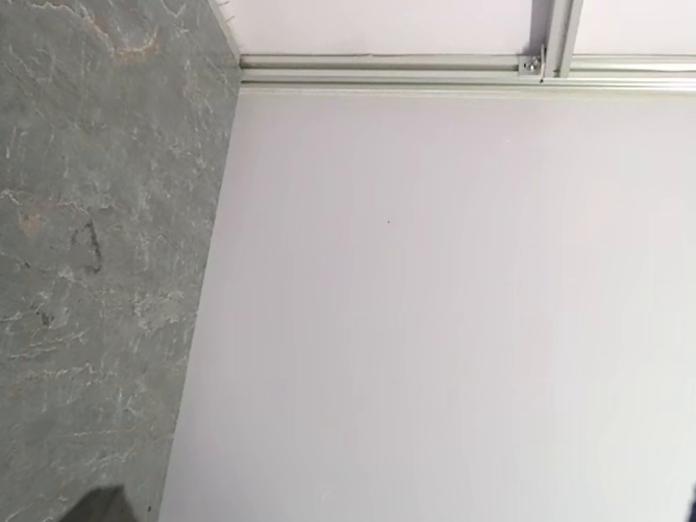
What depth would a depth sensor at the camera report for the spot at pixel column 339, row 494? Tell me briefly. The depth is 74.4 centimeters.
Could you check if the spot at pixel column 213, row 251 is closer to the camera than 60 centimeters? Return a boolean. false
Distance, the spot at pixel column 624, row 227 to the spot at pixel column 172, row 433? Tell me briefly. That's roughly 52.1 centimeters.
